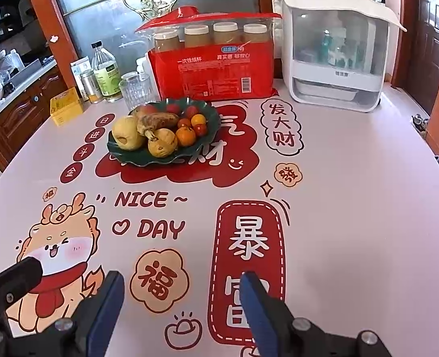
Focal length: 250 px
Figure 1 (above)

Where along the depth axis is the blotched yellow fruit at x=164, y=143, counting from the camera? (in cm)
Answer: 42.0 cm
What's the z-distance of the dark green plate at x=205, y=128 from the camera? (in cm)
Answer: 47.4 cm
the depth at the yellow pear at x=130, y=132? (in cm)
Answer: 43.3 cm
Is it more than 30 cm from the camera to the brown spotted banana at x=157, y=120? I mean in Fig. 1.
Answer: Yes
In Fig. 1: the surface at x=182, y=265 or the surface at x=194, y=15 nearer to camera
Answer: The surface at x=182, y=265
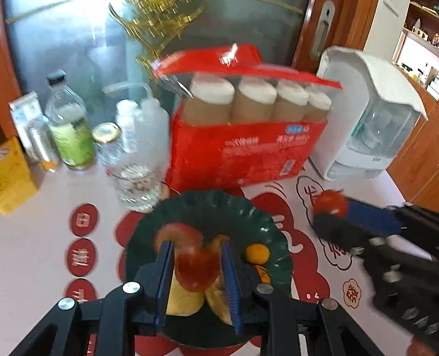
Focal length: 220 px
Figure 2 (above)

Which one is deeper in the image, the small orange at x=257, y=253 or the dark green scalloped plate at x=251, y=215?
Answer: The dark green scalloped plate
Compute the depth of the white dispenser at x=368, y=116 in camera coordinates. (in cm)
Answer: 38.1 cm
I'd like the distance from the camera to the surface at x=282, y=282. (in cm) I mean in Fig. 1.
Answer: 28.0 cm
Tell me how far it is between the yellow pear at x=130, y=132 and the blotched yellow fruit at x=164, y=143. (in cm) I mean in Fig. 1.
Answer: 7.2 cm
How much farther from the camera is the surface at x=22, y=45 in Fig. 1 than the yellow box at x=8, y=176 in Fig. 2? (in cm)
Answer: 122.4 cm
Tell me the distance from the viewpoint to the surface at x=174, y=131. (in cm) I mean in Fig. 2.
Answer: 27.7 cm
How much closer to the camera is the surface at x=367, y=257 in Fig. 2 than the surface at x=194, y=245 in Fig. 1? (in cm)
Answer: 23.7 cm
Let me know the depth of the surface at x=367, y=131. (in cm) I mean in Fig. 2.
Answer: 39.4 cm
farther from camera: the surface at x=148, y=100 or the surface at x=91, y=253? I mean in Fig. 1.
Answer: The surface at x=148, y=100
